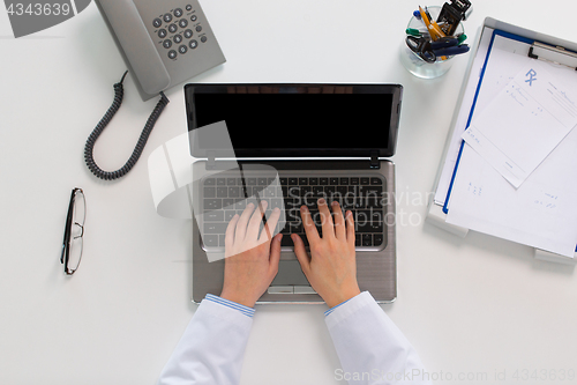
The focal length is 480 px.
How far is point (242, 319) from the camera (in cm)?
71.3
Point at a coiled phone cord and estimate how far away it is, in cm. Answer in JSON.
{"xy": [105, 124], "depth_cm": 76.7}
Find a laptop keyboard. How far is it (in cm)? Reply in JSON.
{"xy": [293, 199], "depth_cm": 74.0}
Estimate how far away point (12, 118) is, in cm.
77.3
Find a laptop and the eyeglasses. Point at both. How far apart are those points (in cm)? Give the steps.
Laptop: pixel (302, 169), depth ≈ 74.6 cm
Eyeglasses: pixel (74, 231), depth ≈ 75.5 cm
Offset in the image plane ≈ 37.6 cm
Depth offset = 75.5 - 74.6 = 0.9 cm
Total distance = √(offset in the image plane² + depth offset²) = √(37.6² + 0.9²) = 37.6 cm
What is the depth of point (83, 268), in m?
0.747
